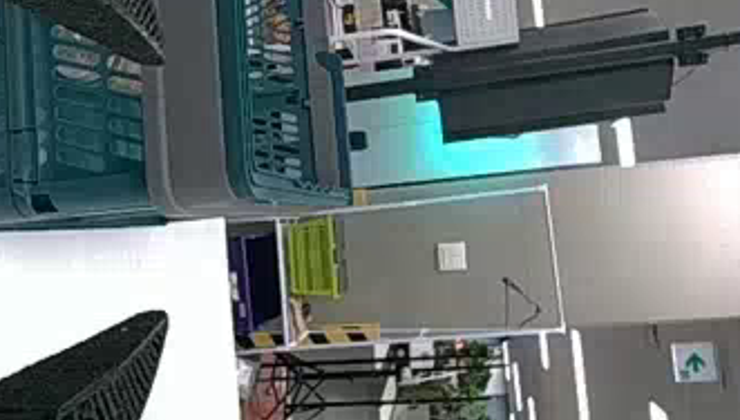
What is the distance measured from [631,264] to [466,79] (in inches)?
46.57

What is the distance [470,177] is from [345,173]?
1788mm

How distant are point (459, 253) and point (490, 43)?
35.93 inches

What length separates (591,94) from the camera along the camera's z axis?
4.973 ft

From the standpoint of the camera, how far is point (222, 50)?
26.1 centimetres

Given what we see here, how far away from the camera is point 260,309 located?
78.23 inches

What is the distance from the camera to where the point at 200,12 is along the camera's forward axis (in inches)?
10.31

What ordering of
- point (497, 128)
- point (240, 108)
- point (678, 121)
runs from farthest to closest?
point (678, 121) → point (497, 128) → point (240, 108)

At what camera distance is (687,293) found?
80.54 inches

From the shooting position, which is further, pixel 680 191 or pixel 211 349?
pixel 680 191

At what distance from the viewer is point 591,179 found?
6.891 feet

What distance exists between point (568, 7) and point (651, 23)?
3302 millimetres

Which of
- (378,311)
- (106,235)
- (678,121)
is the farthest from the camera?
(678,121)

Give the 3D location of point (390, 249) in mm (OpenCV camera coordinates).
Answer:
(87, 170, 2154)

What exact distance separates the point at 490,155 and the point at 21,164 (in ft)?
7.006

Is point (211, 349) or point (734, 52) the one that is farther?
point (734, 52)

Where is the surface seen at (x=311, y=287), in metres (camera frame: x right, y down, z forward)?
(-0.240, 0.316, 2.013)

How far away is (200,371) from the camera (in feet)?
2.217

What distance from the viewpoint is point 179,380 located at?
0.628 meters

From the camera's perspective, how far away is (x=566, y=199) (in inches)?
82.84

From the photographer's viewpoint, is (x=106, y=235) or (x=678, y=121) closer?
(x=106, y=235)

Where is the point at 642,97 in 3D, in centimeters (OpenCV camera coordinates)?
(84.8, -35.2, 150.2)

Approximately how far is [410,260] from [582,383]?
263.3 cm
